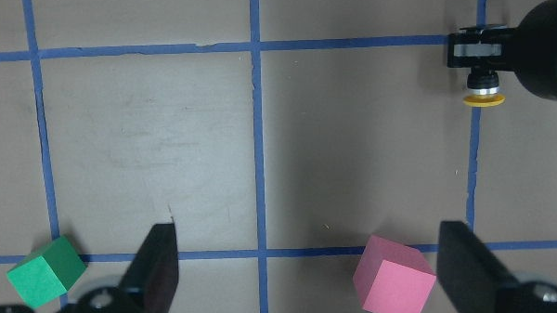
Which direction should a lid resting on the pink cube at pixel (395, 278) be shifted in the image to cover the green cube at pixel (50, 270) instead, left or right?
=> Left
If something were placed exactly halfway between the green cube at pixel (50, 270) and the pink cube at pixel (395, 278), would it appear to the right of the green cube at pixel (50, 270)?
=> Yes
